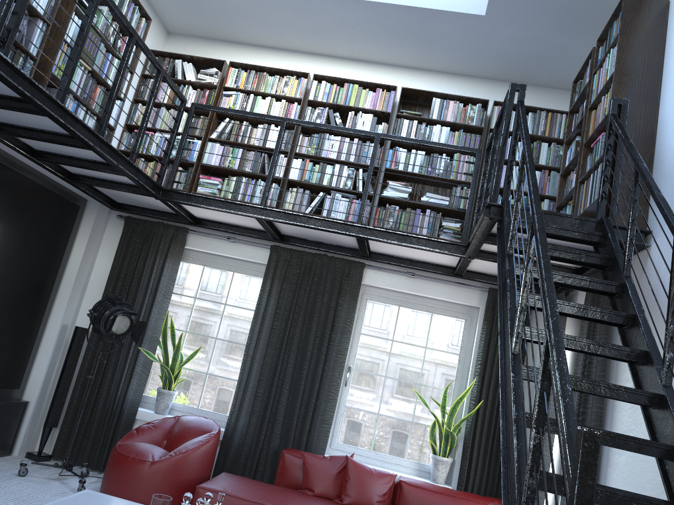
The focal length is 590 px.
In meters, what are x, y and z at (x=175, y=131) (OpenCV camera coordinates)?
(-1.41, -1.06, 5.07)

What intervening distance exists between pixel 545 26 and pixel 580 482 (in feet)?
15.0

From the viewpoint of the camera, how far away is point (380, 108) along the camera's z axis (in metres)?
5.72

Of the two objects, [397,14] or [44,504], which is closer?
[44,504]

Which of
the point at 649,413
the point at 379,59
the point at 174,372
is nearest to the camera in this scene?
the point at 649,413

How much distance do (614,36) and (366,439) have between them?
390 cm

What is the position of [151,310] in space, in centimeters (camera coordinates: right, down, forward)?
(-180, 56, 571)

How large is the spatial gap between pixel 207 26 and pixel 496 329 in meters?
4.26

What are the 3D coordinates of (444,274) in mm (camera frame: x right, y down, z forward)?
(1010, 204, 5522)

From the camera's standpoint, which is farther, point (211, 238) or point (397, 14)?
point (211, 238)

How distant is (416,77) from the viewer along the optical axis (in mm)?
6042

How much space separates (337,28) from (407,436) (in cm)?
393

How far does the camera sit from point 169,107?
603 cm

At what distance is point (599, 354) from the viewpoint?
8.18 ft

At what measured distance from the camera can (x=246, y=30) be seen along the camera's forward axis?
6043mm

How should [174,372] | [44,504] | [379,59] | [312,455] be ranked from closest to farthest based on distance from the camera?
[44,504] < [312,455] < [174,372] < [379,59]

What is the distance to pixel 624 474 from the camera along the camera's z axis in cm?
322

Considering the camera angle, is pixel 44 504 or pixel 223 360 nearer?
pixel 44 504

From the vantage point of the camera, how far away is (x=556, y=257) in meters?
3.22

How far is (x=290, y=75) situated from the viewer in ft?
19.6

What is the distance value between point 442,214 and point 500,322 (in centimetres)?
294

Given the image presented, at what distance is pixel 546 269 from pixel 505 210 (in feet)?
4.53

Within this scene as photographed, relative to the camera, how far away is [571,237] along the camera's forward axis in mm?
3330
